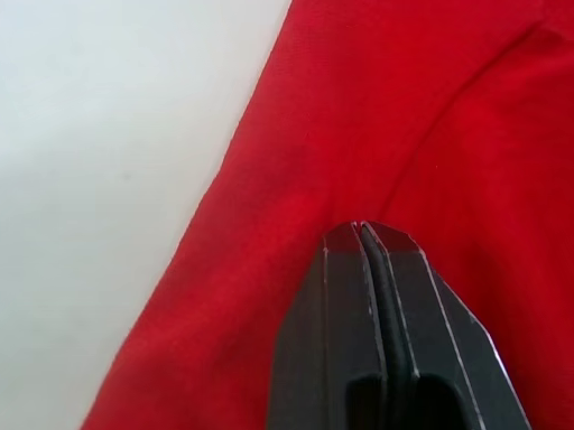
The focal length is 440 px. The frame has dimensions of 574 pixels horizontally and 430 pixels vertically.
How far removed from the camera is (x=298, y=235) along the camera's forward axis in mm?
90

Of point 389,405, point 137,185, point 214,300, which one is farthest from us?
point 137,185

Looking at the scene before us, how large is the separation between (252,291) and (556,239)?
65 mm

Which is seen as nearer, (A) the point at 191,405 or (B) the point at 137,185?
(A) the point at 191,405

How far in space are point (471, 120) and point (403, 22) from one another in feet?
0.11

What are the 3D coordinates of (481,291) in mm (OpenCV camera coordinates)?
(39, 15, 86)

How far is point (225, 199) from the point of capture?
3.75 inches

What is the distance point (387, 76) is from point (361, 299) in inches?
2.59

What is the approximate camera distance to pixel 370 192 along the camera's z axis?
9.8cm

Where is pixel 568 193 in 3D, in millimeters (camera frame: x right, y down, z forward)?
(64, -5, 96)

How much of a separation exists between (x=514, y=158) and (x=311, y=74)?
5.2 cm

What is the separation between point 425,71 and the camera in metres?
0.11

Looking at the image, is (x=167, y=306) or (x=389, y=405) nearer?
(x=389, y=405)

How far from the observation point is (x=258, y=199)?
94 mm

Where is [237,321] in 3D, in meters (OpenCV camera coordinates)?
(-0.009, 0.020, 0.083)

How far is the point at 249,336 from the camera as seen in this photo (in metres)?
0.08

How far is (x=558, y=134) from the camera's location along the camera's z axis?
0.10 meters

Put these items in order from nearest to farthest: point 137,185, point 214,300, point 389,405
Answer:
1. point 389,405
2. point 214,300
3. point 137,185

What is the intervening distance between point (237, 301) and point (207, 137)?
0.163ft

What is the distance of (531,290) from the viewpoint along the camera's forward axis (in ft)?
0.27

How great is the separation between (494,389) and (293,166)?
0.194ft

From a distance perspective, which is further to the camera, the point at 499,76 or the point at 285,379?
the point at 499,76

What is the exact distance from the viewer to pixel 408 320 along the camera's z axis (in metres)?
0.06
